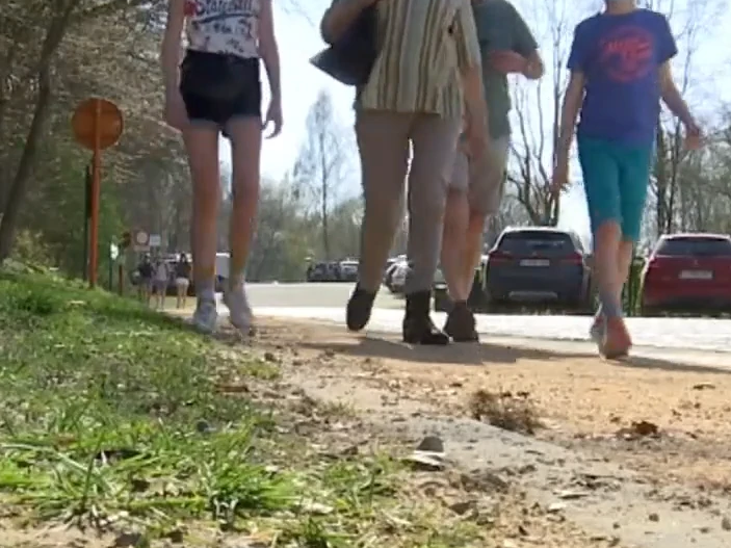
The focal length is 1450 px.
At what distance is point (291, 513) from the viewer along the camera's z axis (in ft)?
6.89

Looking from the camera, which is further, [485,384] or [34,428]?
[485,384]

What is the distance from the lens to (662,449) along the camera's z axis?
344cm

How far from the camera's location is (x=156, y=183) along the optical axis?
139ft

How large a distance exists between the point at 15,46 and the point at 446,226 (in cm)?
1231

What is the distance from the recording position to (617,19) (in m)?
7.60

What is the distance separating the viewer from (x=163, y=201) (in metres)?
58.4

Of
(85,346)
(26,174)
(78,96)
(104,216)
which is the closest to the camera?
(85,346)

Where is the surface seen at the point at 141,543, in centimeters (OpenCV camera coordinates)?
(-28, 34, 183)

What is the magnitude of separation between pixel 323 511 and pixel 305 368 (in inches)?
118

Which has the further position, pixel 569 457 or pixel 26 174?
pixel 26 174

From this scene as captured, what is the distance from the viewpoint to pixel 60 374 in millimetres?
3633

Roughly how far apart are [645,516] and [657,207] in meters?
54.5

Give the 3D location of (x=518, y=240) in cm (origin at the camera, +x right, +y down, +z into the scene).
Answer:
(274, -59, 2609)

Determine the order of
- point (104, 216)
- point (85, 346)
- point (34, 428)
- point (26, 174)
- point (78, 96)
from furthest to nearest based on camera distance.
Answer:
point (104, 216), point (78, 96), point (26, 174), point (85, 346), point (34, 428)

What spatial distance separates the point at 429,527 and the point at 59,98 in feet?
76.0

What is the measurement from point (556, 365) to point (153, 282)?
131 feet

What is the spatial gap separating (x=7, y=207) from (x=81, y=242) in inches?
719

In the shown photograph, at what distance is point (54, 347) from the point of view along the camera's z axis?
4.30 meters

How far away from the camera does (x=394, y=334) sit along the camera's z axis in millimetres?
9023

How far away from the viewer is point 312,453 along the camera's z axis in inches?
106

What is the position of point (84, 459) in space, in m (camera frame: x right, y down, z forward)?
(-0.45, 0.30, 2.31)

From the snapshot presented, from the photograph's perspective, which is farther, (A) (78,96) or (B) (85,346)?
(A) (78,96)
